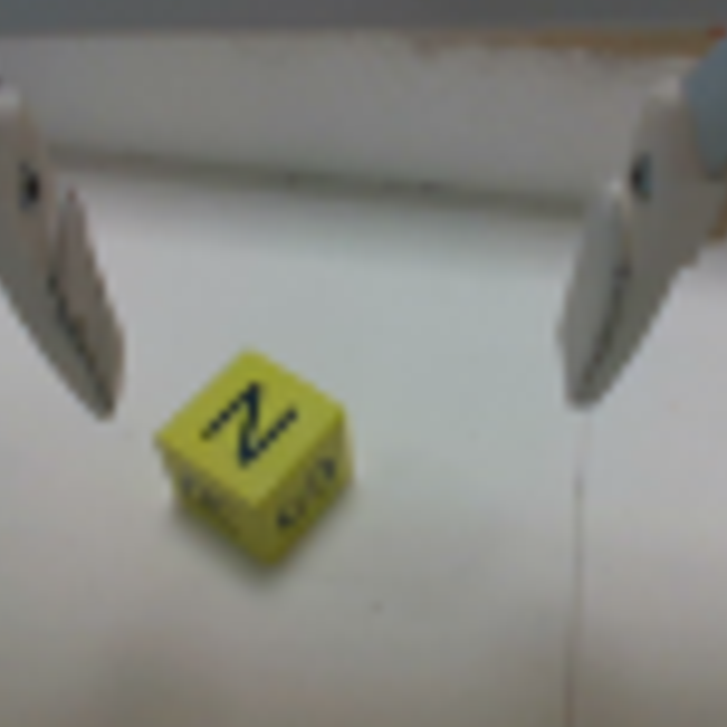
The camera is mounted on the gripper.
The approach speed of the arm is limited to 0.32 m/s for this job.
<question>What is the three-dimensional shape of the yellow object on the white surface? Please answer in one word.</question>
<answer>Cube</answer>
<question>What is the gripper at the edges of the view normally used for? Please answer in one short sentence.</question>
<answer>It is normally used for grasping and holding objects.</answer>
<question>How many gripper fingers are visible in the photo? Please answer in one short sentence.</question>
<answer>Two gripper fingers are visible.</answer>
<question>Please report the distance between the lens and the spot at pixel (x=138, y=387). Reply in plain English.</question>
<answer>About 29.7cm.</answer>
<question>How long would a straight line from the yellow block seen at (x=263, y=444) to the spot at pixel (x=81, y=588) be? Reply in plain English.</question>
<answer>I'd say 6.5cm.</answer>
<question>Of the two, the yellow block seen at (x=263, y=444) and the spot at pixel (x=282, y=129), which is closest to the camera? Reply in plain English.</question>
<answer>Going with the yellow block seen at (x=263, y=444).</answer>
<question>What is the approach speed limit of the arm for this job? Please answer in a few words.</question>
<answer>0.32 m/s</answer>
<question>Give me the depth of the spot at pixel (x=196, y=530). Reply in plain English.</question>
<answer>Around 27.2cm.</answer>
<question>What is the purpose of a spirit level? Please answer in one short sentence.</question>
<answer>A spirit level shows whether a surface is horizontal or vertical.</answer>
